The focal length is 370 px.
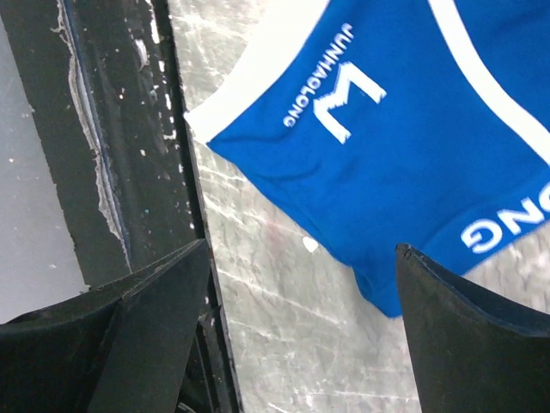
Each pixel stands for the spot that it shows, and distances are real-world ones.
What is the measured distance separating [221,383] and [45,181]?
0.208 metres

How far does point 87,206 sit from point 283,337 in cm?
17.5

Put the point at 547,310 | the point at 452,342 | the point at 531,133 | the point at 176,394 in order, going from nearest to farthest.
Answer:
the point at 452,342
the point at 176,394
the point at 531,133
the point at 547,310

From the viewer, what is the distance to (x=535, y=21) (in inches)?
5.96

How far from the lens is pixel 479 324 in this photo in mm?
68

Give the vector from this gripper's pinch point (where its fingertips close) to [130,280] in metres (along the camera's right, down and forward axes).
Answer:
(-0.050, 0.002, -0.042)

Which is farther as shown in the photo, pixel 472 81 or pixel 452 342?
pixel 472 81

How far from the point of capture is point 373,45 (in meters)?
0.181

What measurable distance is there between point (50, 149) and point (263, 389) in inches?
9.47

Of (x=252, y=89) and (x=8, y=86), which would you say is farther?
(x=8, y=86)

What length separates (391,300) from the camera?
222 mm

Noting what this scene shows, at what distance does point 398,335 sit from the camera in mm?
235

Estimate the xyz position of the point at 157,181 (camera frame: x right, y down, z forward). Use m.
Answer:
(-0.080, -0.017, 0.266)

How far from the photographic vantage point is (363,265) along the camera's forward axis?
0.219m

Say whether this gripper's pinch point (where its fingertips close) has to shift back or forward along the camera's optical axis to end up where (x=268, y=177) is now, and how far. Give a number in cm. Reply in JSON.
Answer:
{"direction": "forward", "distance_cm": 7.4}

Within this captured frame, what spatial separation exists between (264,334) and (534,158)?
207 millimetres

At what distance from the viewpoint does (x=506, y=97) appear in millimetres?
166

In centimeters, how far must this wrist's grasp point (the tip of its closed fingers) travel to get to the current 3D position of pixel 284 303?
12.2

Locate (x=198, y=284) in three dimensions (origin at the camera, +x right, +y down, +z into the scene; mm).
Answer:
(-28, 29, 142)

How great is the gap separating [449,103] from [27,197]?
0.317m

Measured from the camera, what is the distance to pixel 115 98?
257mm

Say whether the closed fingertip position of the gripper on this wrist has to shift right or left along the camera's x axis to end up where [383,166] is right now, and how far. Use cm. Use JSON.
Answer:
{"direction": "right", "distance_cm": 4.9}

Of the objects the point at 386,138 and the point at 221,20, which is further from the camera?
the point at 221,20

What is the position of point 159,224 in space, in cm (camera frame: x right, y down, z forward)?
(-8.2, 1.3, 27.7)

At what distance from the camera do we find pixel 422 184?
19.2cm

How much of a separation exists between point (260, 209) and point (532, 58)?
16.8 cm

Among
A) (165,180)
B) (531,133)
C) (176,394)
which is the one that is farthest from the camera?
(165,180)
